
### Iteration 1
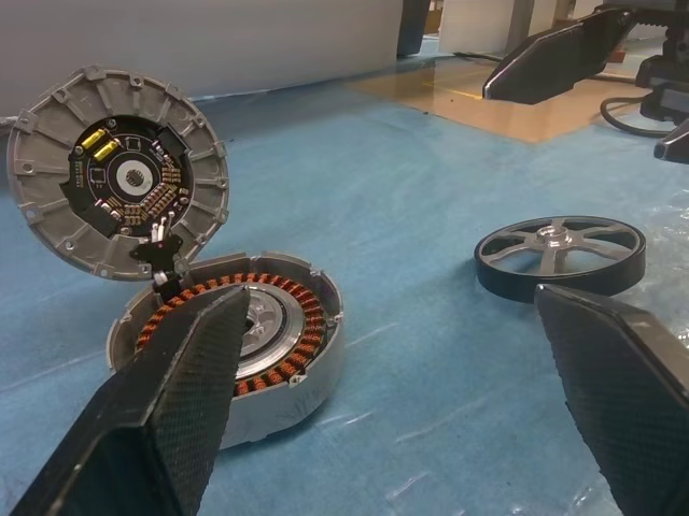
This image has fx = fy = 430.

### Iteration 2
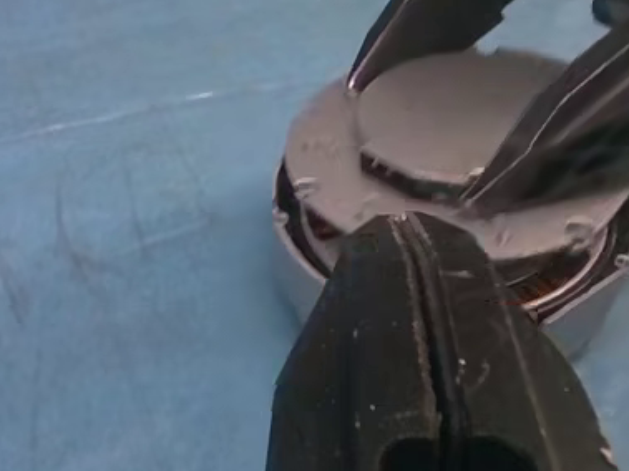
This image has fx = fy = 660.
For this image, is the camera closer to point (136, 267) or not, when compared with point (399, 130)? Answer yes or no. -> No.
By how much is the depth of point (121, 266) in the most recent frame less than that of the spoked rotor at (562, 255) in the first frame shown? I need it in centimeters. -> 3.1 centimetres.
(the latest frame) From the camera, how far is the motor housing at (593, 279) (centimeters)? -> Roughly 14.0 centimetres.
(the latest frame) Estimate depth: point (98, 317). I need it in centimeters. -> Roughly 17.8 centimetres.
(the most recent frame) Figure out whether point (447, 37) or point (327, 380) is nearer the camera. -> Point (327, 380).
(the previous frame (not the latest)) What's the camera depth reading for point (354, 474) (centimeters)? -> Roughly 14.6 centimetres.
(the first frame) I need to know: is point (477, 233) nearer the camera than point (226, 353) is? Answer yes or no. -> No.
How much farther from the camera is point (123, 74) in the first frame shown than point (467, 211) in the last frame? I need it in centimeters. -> 4.1 centimetres.
